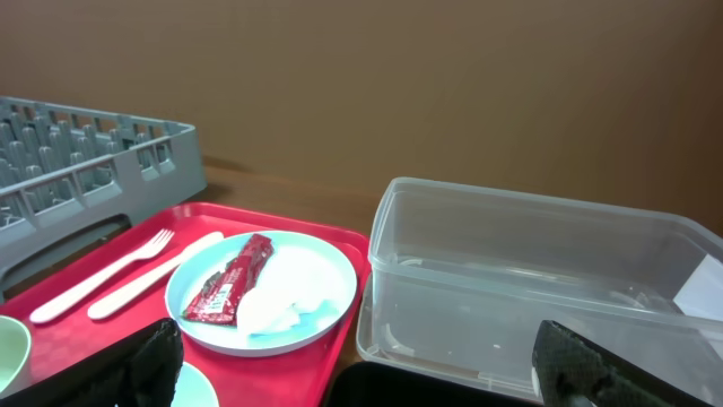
Which lateral side of the fingertips, as seen in the photo, is the plate at (302,250) on? Left
To get the plate at (302,250) over to the red tray at (277,380), would it have to move closer to the camera or farther from the camera? Closer
Given the red tray at (277,380), is the plate at (302,250) down or up from it in the picture? Up
In image terms, is the needed movement of the red tray at (277,380) to the left or to the right to align it with the gripper? Right
